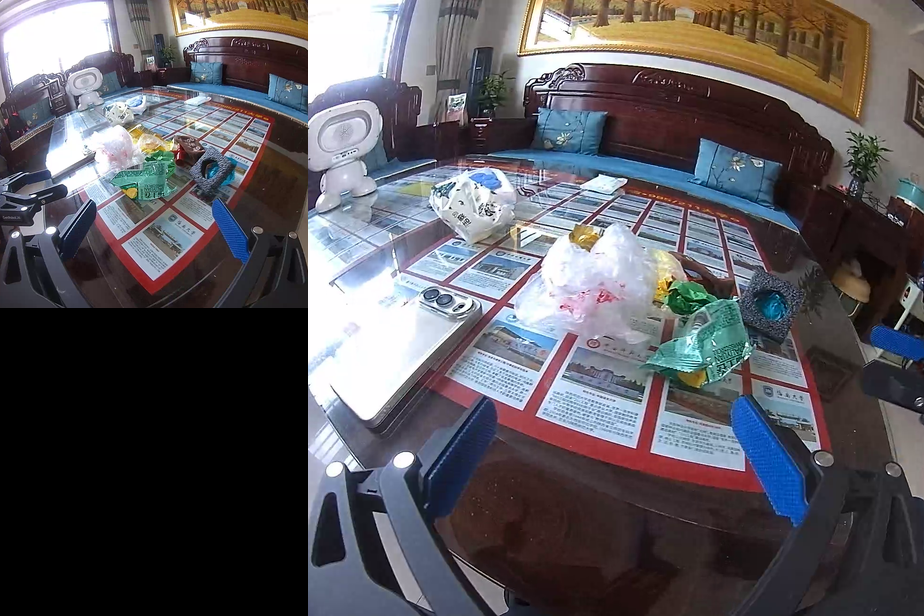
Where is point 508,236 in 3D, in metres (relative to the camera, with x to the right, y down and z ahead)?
(-0.157, -0.105, 0.399)

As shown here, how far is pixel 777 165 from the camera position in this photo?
4.458 ft

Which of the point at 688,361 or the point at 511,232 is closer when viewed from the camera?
the point at 688,361

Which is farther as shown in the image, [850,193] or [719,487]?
[850,193]

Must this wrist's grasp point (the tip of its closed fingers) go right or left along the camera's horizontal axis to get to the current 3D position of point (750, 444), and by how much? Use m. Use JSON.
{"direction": "right", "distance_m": 0.050}

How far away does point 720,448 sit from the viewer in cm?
18.5

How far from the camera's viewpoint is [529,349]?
235mm

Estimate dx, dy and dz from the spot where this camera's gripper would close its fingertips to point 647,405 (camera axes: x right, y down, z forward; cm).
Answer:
(2.5, 3.5, 8.0)

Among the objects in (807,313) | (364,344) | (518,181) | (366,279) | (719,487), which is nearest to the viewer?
(719,487)

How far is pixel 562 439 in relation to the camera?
0.176m

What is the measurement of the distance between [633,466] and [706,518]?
6.1 centimetres

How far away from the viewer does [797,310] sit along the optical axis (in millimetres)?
276

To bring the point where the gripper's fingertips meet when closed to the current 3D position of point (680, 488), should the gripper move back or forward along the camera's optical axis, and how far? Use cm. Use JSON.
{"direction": "forward", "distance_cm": 2.9}

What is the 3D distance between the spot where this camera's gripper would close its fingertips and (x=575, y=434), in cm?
7.4

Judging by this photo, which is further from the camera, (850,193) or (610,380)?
(850,193)

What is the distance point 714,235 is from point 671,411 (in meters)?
0.437

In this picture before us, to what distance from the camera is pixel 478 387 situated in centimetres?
19.5

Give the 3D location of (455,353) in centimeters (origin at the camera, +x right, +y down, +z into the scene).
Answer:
(-13.4, 3.7, 21.4)

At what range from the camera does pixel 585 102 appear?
1.632 m

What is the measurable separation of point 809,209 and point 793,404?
119.9 centimetres

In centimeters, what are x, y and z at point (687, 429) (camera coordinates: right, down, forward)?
(5.3, 8.9, 19.7)

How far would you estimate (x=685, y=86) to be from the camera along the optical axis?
138.4cm

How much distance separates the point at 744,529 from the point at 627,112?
2032mm

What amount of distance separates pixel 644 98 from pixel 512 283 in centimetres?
180.7

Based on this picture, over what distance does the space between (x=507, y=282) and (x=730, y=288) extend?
254 mm

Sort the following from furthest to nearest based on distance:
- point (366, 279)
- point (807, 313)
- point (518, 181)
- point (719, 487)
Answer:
point (518, 181) > point (807, 313) > point (366, 279) > point (719, 487)

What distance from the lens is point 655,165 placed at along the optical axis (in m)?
1.693
